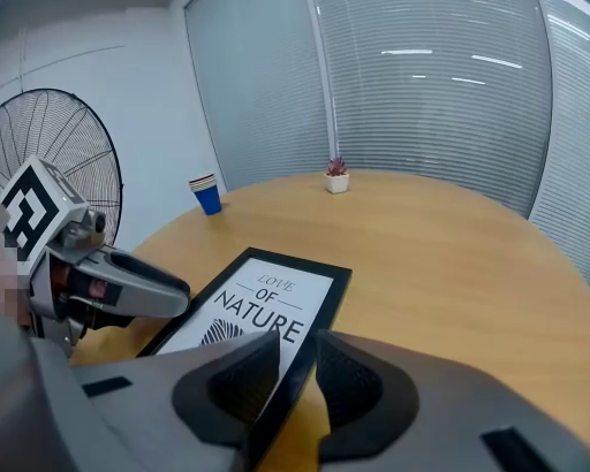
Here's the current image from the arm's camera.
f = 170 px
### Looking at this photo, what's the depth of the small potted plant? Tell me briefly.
Approximately 41.5cm.

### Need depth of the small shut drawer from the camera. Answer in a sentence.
This photo doesn't show any small shut drawer.

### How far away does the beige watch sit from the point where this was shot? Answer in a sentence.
The camera can't see the beige watch from here.

